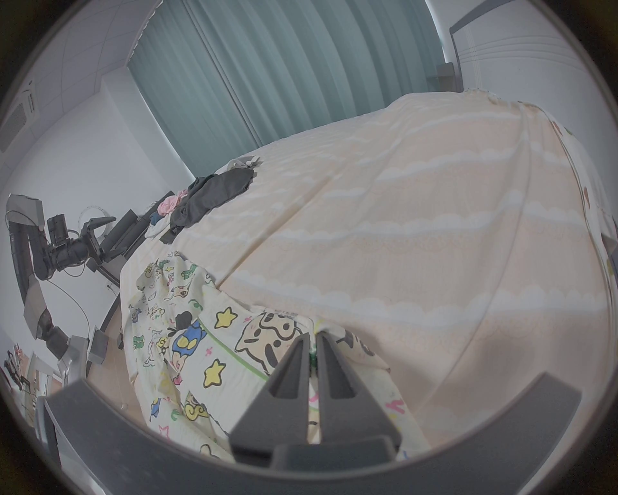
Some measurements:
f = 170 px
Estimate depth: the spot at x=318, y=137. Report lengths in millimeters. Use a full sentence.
From the viewpoint of this photo, the spot at x=318, y=137 is 695 mm away.
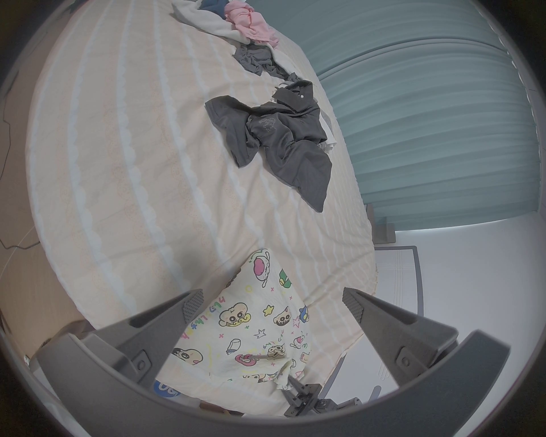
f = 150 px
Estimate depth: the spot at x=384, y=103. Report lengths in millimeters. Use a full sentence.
From the viewpoint of this photo, the spot at x=384, y=103 is 848 mm away.
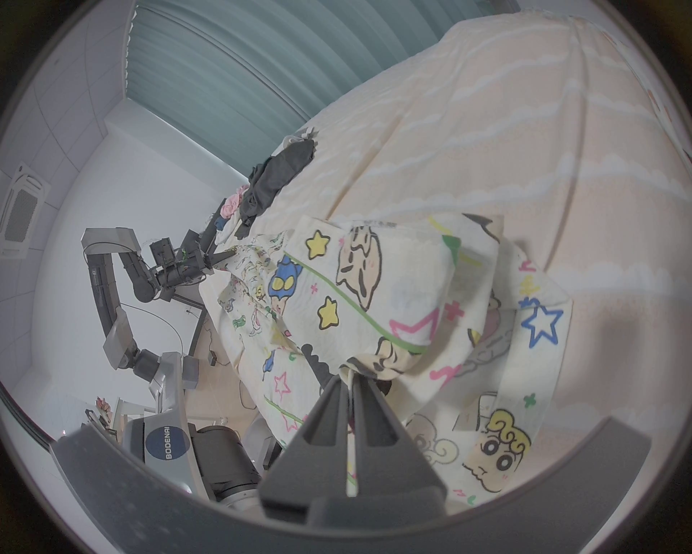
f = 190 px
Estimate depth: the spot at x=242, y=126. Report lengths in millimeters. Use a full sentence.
From the viewpoint of this photo, the spot at x=242, y=126 is 1531 mm away.
